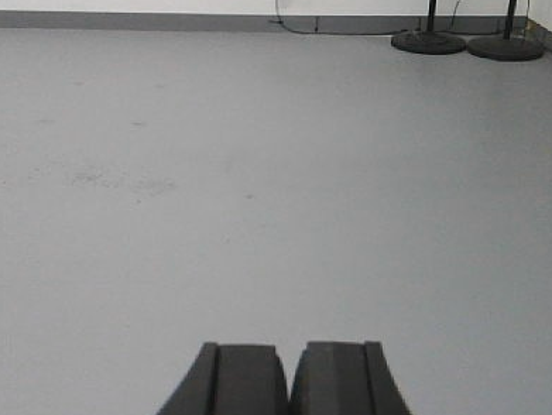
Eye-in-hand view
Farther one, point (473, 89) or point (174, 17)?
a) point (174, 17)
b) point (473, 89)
a

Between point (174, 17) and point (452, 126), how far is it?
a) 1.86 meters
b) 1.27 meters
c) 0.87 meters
a

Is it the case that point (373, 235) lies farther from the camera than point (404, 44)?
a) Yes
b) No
b

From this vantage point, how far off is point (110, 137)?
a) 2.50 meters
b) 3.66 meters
a

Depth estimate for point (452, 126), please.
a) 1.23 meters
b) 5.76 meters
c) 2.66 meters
c

